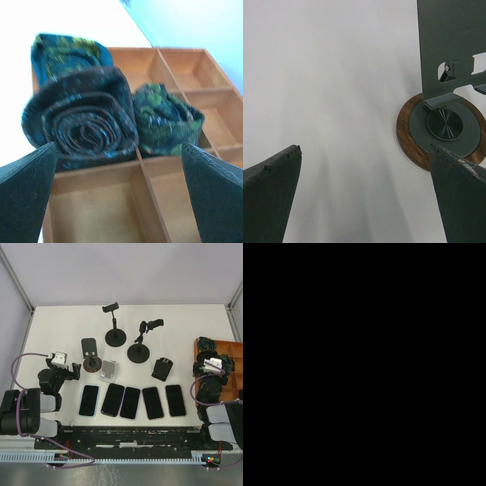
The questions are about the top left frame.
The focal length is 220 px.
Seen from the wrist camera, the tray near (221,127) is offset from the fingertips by 144 millimeters right.
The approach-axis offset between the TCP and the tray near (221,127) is 108 millimeters.
